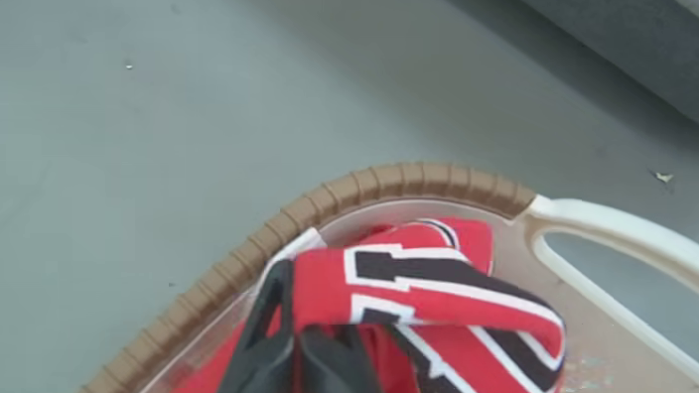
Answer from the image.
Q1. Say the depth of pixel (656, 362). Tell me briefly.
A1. Around 0.167 meters.

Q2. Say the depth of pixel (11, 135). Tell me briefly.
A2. Around 0.274 meters.

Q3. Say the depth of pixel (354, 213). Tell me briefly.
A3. Around 0.158 meters.

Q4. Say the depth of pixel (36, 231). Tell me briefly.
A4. Around 0.257 meters.

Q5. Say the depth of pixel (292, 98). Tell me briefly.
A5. Around 0.320 meters.

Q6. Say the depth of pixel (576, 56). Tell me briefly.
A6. Around 0.379 meters.

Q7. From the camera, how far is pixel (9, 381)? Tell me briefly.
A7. Approximately 0.226 meters.

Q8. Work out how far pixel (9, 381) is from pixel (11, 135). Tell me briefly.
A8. Close to 0.146 meters.

